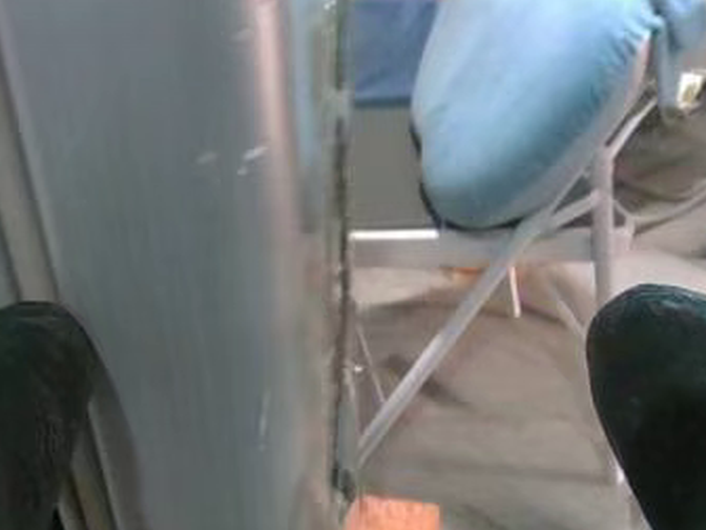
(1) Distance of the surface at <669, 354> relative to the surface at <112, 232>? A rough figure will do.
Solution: Roughly 2 inches
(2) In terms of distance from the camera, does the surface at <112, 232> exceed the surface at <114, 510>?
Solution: No
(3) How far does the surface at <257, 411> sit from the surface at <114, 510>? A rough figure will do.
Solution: Roughly 1 inch
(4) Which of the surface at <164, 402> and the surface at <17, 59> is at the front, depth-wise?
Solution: The surface at <17, 59>
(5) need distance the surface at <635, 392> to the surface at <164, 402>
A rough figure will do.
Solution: Roughly 2 inches
